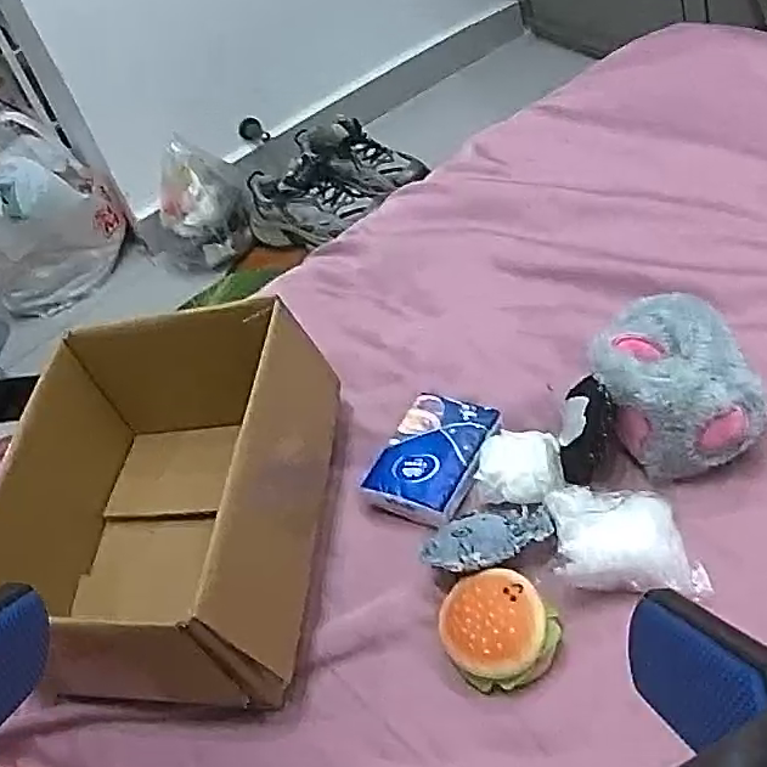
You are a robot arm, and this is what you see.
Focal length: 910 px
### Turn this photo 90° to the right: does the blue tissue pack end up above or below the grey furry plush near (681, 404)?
Above

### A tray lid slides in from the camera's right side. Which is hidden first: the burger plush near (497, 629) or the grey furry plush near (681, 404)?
The grey furry plush

